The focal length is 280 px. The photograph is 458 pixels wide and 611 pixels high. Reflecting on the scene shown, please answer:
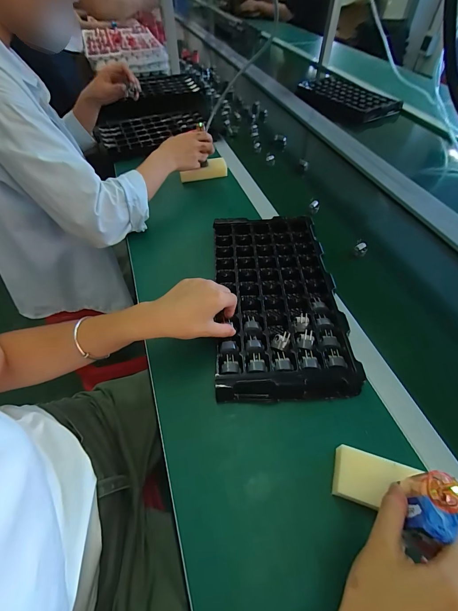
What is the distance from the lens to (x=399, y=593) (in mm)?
215

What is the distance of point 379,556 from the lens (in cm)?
23.6

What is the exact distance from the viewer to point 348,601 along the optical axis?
0.23 metres

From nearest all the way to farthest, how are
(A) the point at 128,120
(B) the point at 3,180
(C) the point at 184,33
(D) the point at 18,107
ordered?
(D) the point at 18,107
(B) the point at 3,180
(A) the point at 128,120
(C) the point at 184,33

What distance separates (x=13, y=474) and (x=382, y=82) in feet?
5.60

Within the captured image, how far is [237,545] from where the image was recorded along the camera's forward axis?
0.30m

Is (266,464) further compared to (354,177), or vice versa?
(354,177)

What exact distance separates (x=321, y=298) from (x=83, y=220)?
17.00 inches

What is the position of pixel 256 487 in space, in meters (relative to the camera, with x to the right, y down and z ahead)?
(0.032, 0.213, 0.333)

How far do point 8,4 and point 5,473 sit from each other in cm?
100.7

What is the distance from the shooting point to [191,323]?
14.63 inches

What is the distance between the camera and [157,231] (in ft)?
2.23

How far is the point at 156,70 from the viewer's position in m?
1.26

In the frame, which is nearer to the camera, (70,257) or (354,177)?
(70,257)

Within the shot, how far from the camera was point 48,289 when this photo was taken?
70.4 cm

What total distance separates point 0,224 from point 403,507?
80.9 cm

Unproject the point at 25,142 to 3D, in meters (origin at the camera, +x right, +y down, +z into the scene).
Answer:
(-0.320, -0.255, 0.447)

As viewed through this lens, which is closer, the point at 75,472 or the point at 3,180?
the point at 75,472

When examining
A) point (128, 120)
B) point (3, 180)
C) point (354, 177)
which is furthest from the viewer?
point (354, 177)

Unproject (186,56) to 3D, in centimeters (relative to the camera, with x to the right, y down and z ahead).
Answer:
(-21.0, -123.7, 141.2)

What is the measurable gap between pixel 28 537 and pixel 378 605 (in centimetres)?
26.9

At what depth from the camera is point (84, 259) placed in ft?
2.19

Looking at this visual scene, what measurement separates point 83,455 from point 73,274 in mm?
468
